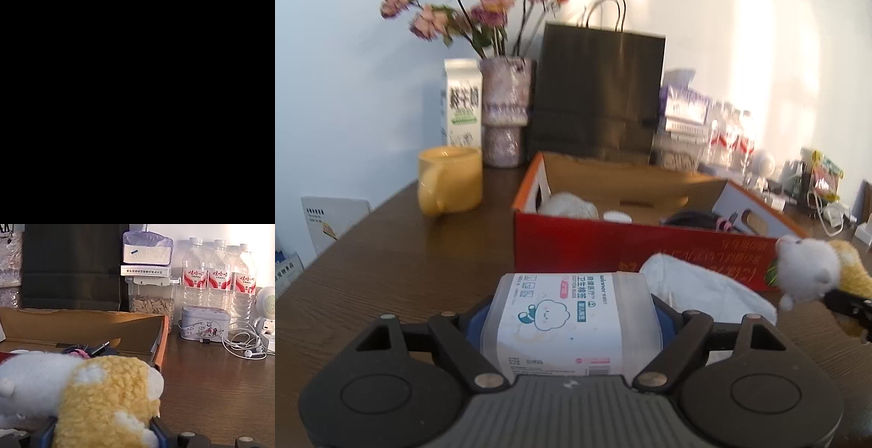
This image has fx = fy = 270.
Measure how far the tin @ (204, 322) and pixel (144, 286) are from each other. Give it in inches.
5.9 inches

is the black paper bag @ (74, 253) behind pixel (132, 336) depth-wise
yes

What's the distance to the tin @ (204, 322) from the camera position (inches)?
22.1 inches

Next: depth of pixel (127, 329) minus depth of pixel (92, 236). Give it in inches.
-4.9 inches

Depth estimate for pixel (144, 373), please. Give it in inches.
5.5 inches

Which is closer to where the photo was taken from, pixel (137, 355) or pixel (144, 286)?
pixel (137, 355)

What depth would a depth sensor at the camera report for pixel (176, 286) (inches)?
22.6 inches

